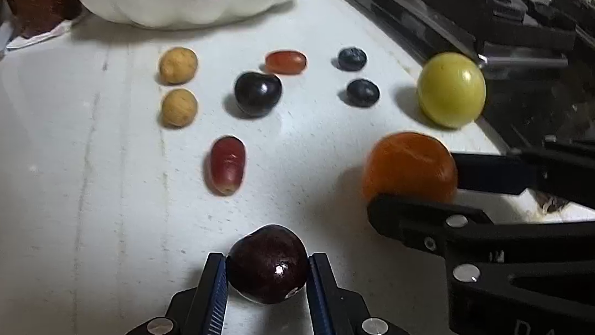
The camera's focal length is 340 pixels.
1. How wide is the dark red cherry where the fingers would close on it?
2.9 cm
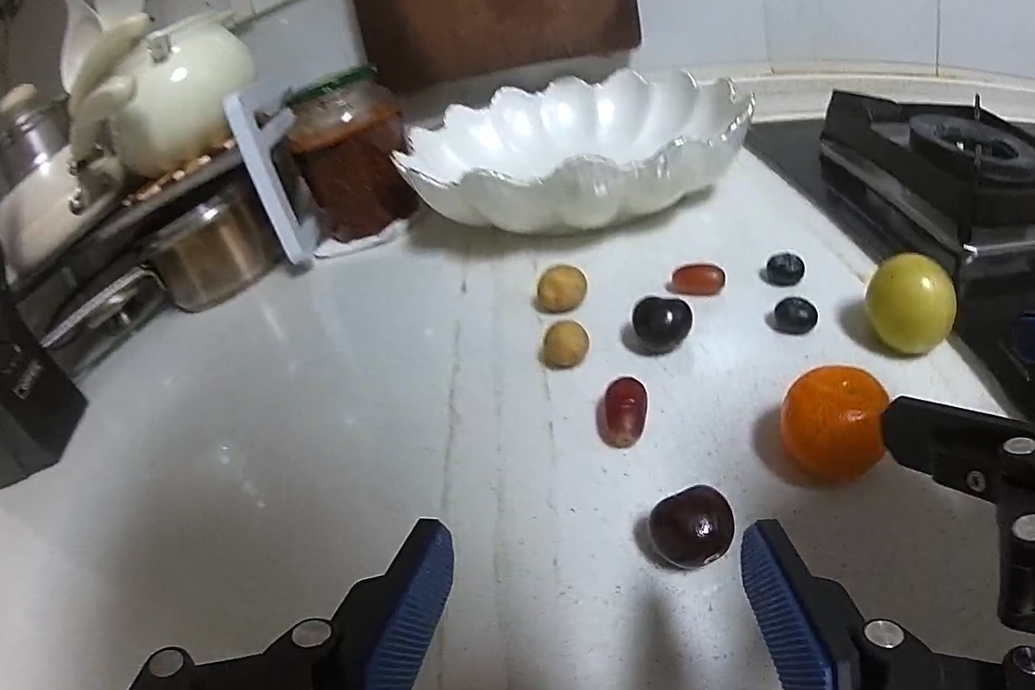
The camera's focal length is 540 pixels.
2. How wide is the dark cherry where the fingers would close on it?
2.9 cm
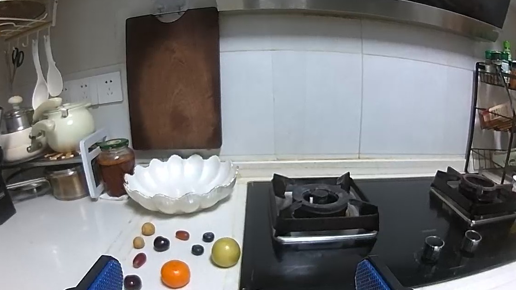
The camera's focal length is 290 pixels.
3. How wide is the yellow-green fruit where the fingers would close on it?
4.9 cm
